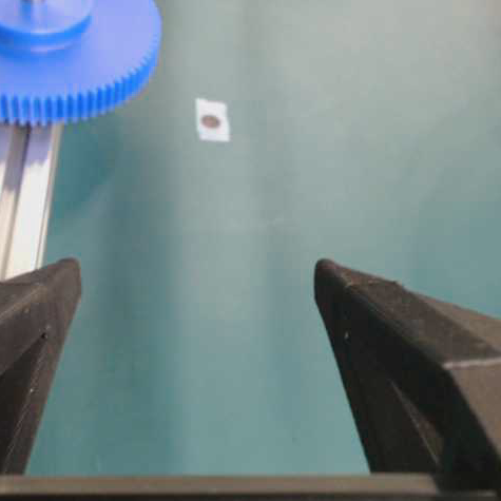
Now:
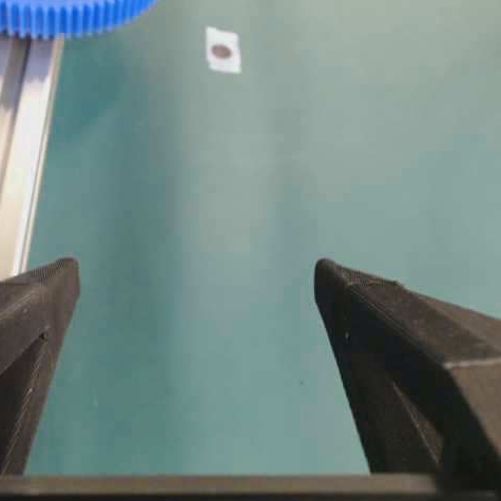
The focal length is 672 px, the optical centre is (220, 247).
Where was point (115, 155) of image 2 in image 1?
[113, 227]
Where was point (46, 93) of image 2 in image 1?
[47, 174]
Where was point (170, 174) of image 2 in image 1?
[165, 242]
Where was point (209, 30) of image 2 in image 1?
[198, 101]
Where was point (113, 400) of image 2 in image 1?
[116, 462]
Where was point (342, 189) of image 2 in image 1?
[329, 247]
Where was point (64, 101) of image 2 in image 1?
[64, 179]
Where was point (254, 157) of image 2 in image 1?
[244, 221]
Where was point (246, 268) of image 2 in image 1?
[239, 328]
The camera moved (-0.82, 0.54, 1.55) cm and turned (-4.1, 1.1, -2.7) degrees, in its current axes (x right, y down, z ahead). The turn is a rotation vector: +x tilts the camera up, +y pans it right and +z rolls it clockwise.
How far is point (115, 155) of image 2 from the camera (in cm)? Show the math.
In image 1: (113, 227)
Lens distortion: small
With the camera's turn undone = (113, 227) rotated by (4.1, -1.1, 2.7) degrees = (101, 173)
Shift in y = 173 − 155 = 18 px
Pixels from centre = 173 − 247 = -74 px
Depth = (focal length × move down − pixels from centre × move ahead) / shift = (672 × 0.54 − (-74) × 1.55) / 18 = (362.88 − (-114.7)) / 18 = 477.58 / 18 = 26.5 cm
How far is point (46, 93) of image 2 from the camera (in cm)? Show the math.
In image 1: (47, 174)
Lens distortion: small
With the camera's turn undone = (47, 174) rotated by (4.1, -1.1, 2.7) degrees = (36, 116)
Shift in y = 116 − 93 = 23 px
Pixels from centre = 116 − 247 = -131 px
Depth = (focal length × move down − pixels from centre × move ahead) / shift = (672 × 0.54 − (-131) × 1.55) / 23 = (362.88 − (-203.05)) / 23 = 565.93 / 23 = 24.6 cm
